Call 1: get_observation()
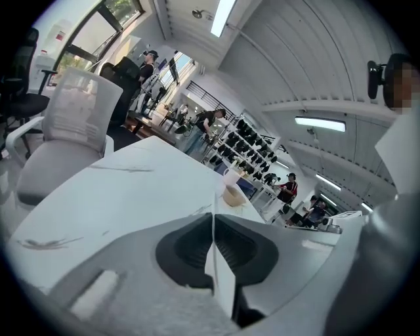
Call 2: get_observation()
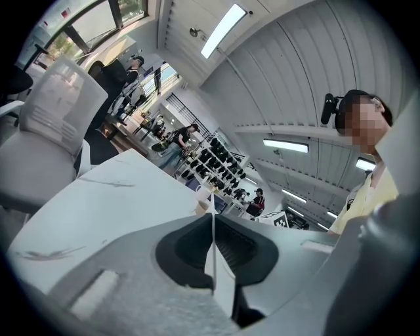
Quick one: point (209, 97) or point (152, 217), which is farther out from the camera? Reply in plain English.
Looks like point (209, 97).

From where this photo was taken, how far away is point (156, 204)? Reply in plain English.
The depth is 29 cm.

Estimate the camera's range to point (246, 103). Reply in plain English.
Approximately 229 cm.

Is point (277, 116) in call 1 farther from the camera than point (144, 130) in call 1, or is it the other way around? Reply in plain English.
Point (277, 116) in call 1 is further.

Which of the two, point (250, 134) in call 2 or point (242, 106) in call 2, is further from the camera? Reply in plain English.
Point (250, 134) in call 2 is deeper.

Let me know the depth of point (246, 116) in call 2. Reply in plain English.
I'd estimate 275 cm.

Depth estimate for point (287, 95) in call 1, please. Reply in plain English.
175 cm.

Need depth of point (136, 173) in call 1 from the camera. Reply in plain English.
About 22 cm from the camera.

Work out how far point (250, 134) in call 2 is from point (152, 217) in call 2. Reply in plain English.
Roughly 370 cm in a straight line.

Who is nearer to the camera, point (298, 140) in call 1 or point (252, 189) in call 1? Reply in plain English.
Point (252, 189) in call 1 is the nearer one.

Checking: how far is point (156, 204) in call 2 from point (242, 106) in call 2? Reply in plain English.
About 303 cm apart.

